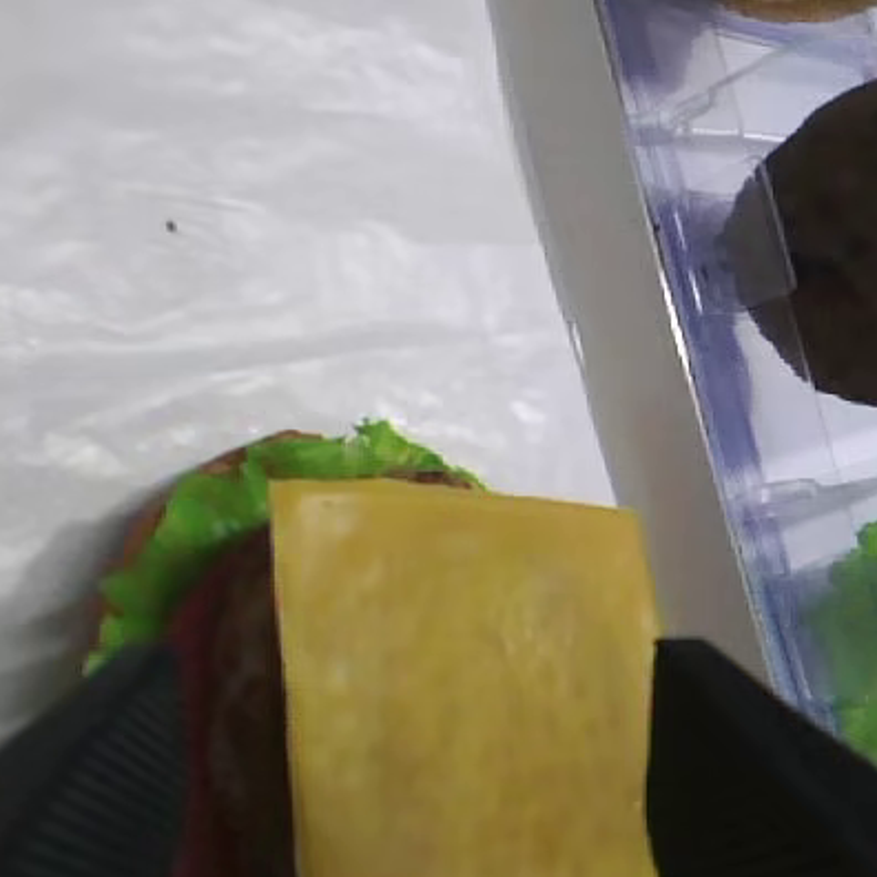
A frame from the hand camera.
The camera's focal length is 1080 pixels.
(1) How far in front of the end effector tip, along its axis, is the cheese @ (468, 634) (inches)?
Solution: ~1.9 in
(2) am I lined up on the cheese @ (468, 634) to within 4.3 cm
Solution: yes
